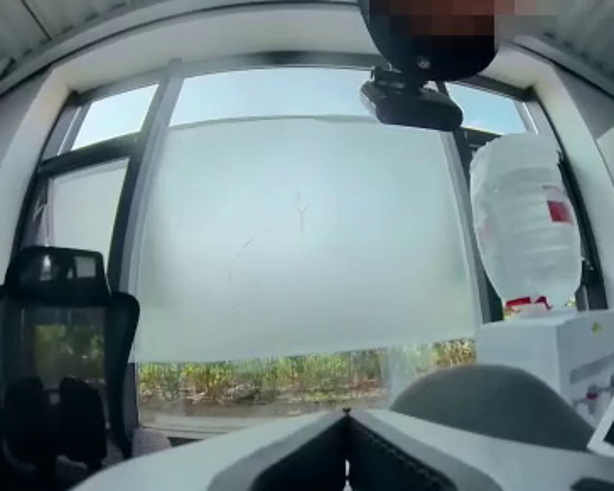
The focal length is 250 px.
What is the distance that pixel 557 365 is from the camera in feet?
0.989

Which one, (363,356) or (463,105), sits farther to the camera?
(463,105)

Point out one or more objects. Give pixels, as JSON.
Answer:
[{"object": "wide frosted window", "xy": [289, 257]}]

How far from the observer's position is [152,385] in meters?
0.999

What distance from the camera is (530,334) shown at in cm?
38.1

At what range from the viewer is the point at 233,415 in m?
0.950

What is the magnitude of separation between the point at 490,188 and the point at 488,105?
59.89 inches

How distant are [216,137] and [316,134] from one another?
0.540 metres

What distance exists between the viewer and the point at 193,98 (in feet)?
4.907

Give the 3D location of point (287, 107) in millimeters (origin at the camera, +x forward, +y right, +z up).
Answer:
(1412, -124, 803)

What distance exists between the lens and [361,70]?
1514mm

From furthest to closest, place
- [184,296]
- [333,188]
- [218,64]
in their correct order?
[218,64] > [333,188] > [184,296]

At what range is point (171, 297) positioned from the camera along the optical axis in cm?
108.1

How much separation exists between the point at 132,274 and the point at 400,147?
4.868 ft

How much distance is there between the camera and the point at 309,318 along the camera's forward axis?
1.022m

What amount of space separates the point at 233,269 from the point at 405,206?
33.53 inches

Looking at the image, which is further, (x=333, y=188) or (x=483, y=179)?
(x=333, y=188)

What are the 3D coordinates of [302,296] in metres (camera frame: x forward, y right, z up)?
(1.053, -0.020, -0.213)
